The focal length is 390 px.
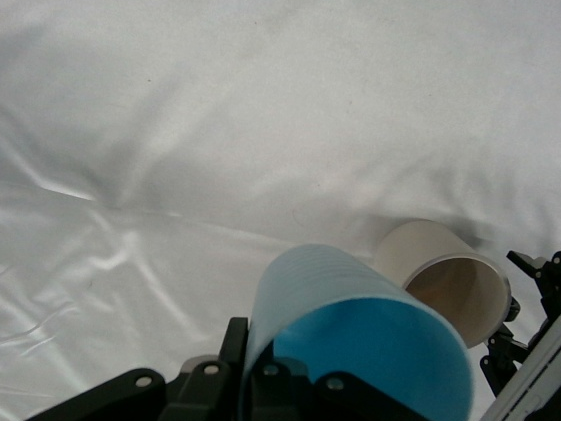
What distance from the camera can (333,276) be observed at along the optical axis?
0.500 ft

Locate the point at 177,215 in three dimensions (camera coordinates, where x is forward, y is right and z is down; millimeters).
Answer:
(369, -98, 5)

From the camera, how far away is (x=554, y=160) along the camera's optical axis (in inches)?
14.23

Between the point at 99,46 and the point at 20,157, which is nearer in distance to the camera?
the point at 99,46

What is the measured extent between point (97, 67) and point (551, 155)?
41.5cm

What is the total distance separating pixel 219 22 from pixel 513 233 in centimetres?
34.0

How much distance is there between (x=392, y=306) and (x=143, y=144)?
0.843 ft

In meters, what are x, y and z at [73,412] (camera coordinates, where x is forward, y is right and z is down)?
(0.096, -0.052, 0.050)

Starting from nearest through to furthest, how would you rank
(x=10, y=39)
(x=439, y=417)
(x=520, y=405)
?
(x=439, y=417), (x=520, y=405), (x=10, y=39)

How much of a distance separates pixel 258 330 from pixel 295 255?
0.067 meters

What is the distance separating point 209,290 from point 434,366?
27.3 centimetres

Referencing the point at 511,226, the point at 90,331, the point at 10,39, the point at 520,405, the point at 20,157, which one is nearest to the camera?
the point at 520,405

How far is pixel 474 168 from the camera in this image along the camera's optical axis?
0.362m

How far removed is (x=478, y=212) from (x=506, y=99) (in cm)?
10.6

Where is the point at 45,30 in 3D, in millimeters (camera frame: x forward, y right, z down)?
(314, -195, -149)

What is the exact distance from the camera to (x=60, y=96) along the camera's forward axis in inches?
13.03

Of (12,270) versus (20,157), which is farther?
(12,270)

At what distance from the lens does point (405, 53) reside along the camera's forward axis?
328 millimetres

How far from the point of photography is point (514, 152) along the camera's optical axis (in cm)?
35.8

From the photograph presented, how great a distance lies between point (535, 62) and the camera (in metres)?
0.333

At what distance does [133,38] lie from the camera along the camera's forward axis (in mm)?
318

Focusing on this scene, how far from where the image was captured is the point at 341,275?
0.504 feet

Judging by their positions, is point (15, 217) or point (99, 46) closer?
point (99, 46)
